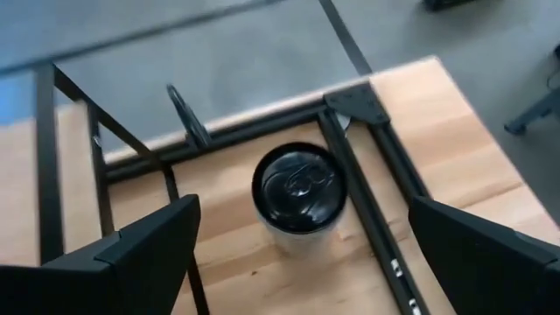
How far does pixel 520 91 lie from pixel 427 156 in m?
1.525

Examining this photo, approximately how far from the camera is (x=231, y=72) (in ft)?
4.902

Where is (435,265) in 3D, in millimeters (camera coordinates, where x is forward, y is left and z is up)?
(92, -49, -35)

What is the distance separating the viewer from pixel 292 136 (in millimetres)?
347

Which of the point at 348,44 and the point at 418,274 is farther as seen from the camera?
the point at 348,44

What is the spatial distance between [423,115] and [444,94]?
4.7cm

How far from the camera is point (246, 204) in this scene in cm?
31.8

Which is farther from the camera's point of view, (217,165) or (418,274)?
(217,165)

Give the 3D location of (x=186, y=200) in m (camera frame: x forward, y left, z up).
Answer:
(0.097, 0.034, -0.015)

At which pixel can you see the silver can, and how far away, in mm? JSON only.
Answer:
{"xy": [299, 188], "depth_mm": 163}

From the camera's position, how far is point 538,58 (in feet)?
4.870

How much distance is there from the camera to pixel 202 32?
1615 millimetres

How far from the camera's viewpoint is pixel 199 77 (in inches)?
58.56

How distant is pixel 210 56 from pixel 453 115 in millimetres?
1434

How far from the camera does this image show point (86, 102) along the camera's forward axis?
0.202 meters

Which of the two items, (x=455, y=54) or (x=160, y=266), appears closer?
(x=160, y=266)

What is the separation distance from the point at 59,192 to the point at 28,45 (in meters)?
2.112

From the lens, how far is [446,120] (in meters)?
0.343
